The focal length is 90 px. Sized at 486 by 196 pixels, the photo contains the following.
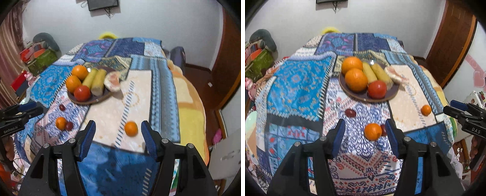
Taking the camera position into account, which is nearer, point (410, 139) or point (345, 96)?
point (410, 139)

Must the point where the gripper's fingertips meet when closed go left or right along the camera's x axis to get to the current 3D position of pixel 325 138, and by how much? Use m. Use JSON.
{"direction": "left", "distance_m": 0.037}

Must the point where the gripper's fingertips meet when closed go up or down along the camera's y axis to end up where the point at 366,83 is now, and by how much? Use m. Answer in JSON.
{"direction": "up", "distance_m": 0.069}

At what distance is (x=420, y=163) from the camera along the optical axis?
143 mm

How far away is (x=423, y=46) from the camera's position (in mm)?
1577

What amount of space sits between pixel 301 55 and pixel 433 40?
2.364 metres

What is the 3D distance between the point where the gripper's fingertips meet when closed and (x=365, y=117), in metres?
0.088

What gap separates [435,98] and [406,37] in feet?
5.244

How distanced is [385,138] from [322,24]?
137.7 cm

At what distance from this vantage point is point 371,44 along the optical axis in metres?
0.470

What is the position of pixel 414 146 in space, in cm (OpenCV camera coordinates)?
(4.1, 4.1, 6.2)

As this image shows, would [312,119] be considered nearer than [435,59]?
Yes

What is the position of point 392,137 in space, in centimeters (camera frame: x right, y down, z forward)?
(2.6, 3.9, 8.2)

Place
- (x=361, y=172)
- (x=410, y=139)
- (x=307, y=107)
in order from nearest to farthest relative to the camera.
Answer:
(x=410, y=139) → (x=361, y=172) → (x=307, y=107)

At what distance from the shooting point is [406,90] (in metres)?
0.299

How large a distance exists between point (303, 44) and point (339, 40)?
987mm

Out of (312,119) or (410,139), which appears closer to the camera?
(410,139)

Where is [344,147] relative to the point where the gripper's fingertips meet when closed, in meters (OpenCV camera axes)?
(-0.043, 0.066, 0.034)

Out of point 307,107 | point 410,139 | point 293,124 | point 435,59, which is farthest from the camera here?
point 435,59

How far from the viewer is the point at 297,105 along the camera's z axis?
7.71 inches

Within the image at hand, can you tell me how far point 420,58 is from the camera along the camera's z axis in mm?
1869

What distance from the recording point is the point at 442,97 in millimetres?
311

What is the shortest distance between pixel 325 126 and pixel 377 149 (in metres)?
0.125

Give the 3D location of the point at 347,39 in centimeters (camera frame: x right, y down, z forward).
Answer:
(-11.3, -35.6, 47.9)

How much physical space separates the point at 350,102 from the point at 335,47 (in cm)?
32.0

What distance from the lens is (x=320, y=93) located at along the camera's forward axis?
23.4cm

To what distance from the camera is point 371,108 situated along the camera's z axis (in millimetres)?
234
